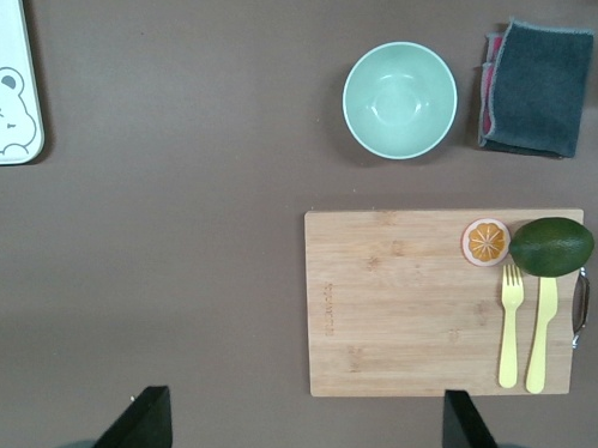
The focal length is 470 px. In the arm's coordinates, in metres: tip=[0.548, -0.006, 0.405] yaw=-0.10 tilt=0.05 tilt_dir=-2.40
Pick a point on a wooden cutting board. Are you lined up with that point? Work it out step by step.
Wooden cutting board: at (441, 300)
Going straight down, the gripper lands at: (341, 231)
Error right in the picture ≈ 0.121 m
Error up in the picture ≈ -0.086 m
Picture right, in the arm's axes = (cos(yaw), sin(yaw)) = (cos(-0.10), sin(-0.10)) = (0.995, -0.100)
Picture up, in the arm's axes = (-sin(yaw), cos(yaw)) = (0.100, 0.995)
Move = error right * picture right + error up * picture up = 0.121 * (0.995, -0.100) + (-0.086) * (0.100, 0.995) = (0.112, -0.098) m
New position = tip + move = (0.548, -0.006) + (0.112, -0.098) = (0.660, -0.104) m
Distance to move = sqrt(0.112^2 + (-0.098)^2) = 0.149 m
Lined up (within 0.02 m)? 0.149 >= 0.02, so no
